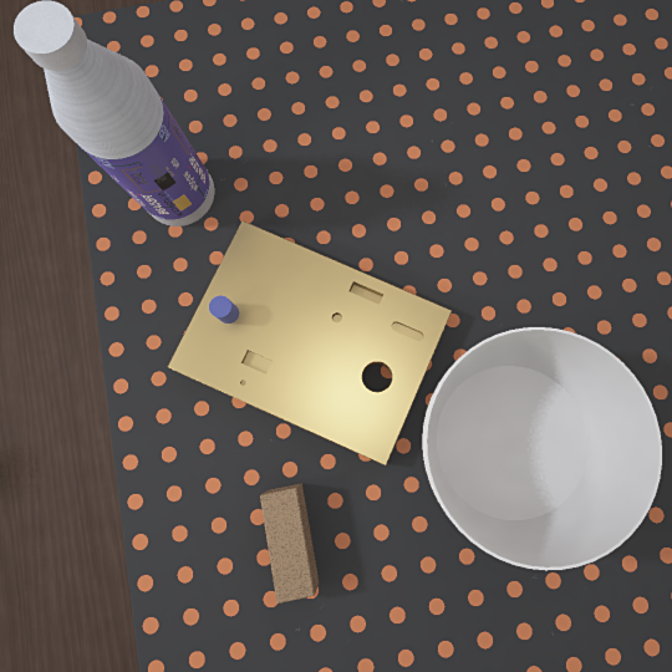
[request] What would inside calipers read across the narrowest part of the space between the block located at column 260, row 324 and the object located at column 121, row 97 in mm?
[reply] 38
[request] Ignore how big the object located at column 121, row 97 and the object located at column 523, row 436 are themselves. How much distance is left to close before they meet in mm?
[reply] 238
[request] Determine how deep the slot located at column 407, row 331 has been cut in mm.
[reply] 6
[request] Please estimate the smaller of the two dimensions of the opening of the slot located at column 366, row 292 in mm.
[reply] 9
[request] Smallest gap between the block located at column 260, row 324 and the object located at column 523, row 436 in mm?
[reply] 16
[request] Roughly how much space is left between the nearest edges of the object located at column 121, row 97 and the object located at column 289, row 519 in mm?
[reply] 230
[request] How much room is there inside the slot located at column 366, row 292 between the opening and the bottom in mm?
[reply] 10
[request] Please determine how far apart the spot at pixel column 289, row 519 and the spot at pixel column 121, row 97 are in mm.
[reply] 291
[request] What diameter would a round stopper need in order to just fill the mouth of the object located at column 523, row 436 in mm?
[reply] 150
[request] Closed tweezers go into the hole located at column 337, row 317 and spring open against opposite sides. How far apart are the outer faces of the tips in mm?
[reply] 8
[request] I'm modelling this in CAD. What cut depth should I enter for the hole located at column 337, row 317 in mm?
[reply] 8
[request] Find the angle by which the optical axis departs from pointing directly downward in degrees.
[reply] 10
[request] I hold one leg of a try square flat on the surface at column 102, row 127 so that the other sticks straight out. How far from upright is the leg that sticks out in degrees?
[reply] 66
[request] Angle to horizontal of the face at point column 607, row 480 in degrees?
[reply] 75
